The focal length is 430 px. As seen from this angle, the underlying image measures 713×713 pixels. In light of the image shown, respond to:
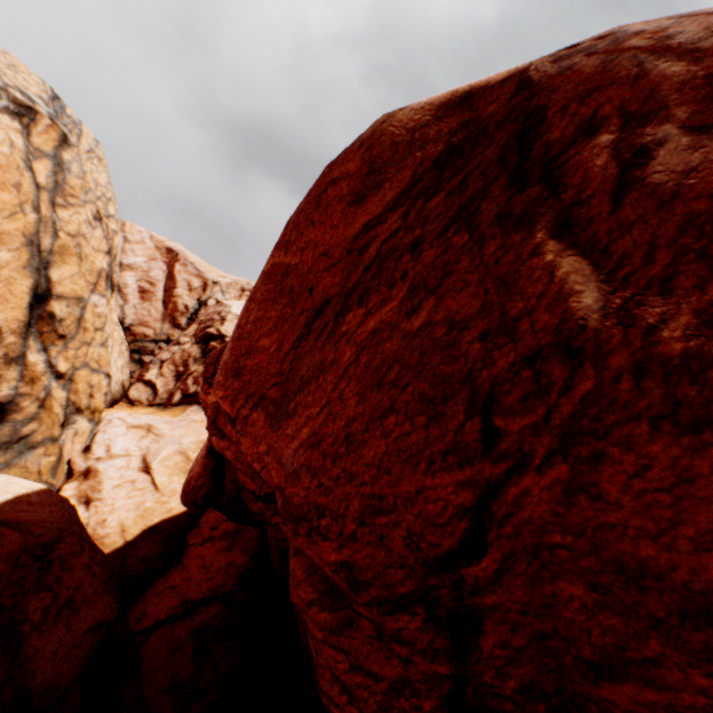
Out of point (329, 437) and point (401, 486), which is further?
point (329, 437)

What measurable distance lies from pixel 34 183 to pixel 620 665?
963 inches

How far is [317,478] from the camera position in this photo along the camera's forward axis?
4806 millimetres

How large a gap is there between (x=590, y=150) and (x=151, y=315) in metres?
40.1

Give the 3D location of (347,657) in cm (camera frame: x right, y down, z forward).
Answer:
(-10, 389, 552)

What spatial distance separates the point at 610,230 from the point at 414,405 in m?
2.36

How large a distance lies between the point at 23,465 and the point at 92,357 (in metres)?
5.92

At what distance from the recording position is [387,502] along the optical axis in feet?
13.8

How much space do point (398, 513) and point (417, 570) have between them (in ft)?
1.98

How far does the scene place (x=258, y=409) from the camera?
661 centimetres

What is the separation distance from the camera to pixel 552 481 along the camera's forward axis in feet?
11.0

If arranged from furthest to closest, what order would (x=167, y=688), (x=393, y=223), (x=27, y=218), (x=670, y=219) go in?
1. (x=27, y=218)
2. (x=167, y=688)
3. (x=393, y=223)
4. (x=670, y=219)

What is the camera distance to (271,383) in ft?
21.3

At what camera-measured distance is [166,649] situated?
1800 centimetres

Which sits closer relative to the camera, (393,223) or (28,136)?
(393,223)

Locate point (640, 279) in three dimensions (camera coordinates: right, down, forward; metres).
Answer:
(2.33, -0.63, 3.38)

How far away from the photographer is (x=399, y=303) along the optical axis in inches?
186

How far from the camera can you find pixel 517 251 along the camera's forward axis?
3.97 m

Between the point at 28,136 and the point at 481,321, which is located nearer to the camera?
the point at 481,321

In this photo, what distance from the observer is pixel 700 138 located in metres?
3.64

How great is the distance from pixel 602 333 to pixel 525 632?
8.98ft

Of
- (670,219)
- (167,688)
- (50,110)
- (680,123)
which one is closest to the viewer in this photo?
(670,219)

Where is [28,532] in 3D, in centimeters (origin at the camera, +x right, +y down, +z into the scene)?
(-489, 264, 667)
